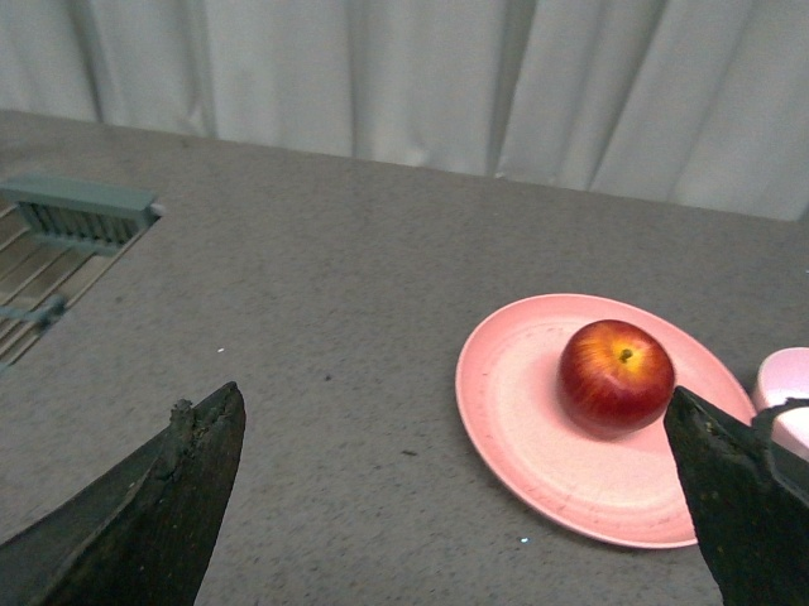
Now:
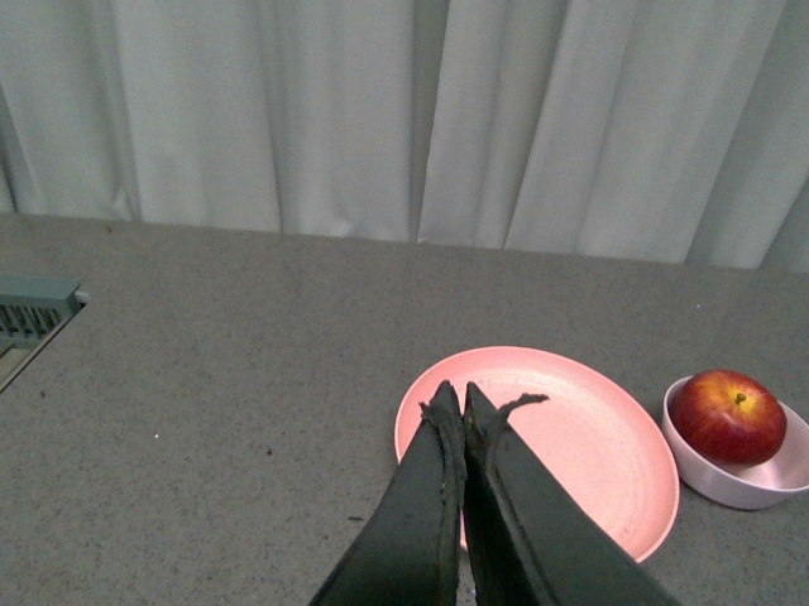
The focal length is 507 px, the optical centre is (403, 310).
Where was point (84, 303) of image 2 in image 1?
[159, 216]
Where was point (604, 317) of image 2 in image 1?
[695, 274]
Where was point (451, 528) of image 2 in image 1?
on the gripper
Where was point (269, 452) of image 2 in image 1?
[328, 378]
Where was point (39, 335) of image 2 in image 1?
[118, 244]
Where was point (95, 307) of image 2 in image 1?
[169, 220]
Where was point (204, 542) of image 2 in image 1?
[260, 456]
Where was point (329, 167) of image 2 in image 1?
[409, 89]
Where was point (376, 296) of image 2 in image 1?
[447, 230]
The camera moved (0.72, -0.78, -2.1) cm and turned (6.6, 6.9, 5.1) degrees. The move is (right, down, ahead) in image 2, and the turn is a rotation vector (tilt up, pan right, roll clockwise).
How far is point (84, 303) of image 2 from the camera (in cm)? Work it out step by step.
In image 1: (159, 216)
Lens distortion: small
Without the rotation = (159, 216) rotated by (-6.6, -6.9, -5.1) degrees = (77, 297)
Disparity in x = 77 − 84 = -7 px, too small to triangulate
Depth by eye ≈ 59.4 cm
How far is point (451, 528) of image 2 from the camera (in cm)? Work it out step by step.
In image 1: it moves with the camera, so can't triangulate
Depth by eye ≈ 6.4 cm
